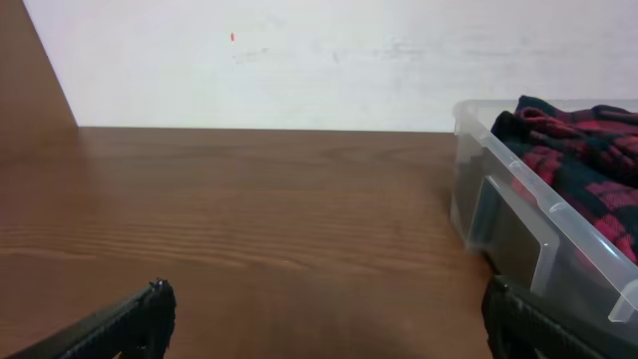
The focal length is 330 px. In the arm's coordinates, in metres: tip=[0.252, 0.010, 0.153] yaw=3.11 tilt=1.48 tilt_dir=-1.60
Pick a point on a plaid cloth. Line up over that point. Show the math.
Plaid cloth: at (576, 146)
Spot straight below the gripper: below the image
Error right in the image: about 0.202 m
Error up in the image: about 0.165 m
Image right, in the arm's axes = (cos(yaw), sin(yaw)) = (cos(3.11), sin(3.11)) = (-1.000, 0.032)
Image up, in the arm's axes = (-sin(yaw), cos(yaw)) = (-0.032, -1.000)
Move = error right * image right + error up * image up = 0.202 * (-1.000, 0.032) + 0.165 * (-0.032, -1.000) = (-0.207, -0.159) m
Target = tip + move = (0.252, 0.010) + (-0.207, -0.159) = (0.045, -0.149) m
Distance to move = sqrt((-0.207)^2 + (-0.159)^2) = 0.261 m
Lined up before moving (within 0.02 m)? 0.261 >= 0.02, so no
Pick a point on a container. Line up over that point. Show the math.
Container: at (516, 223)
Spot straight below the gripper: below the image
Error right in the image: about 0.152 m
Error up in the image: about 0.131 m
Image right, in the arm's axes = (cos(yaw), sin(yaw)) = (cos(3.11), sin(3.11)) = (-1.000, 0.032)
Image up, in the arm's axes = (-sin(yaw), cos(yaw)) = (-0.032, -1.000)
Move = error right * image right + error up * image up = 0.152 * (-1.000, 0.032) + 0.131 * (-0.032, -1.000) = (-0.156, -0.126) m
Target = tip + move = (0.252, 0.010) + (-0.156, -0.126) = (0.096, -0.116) m
Distance to move = sqrt((-0.156)^2 + (-0.126)^2) = 0.201 m
Lined up before moving (within 0.02 m)? 0.201 >= 0.02, so no
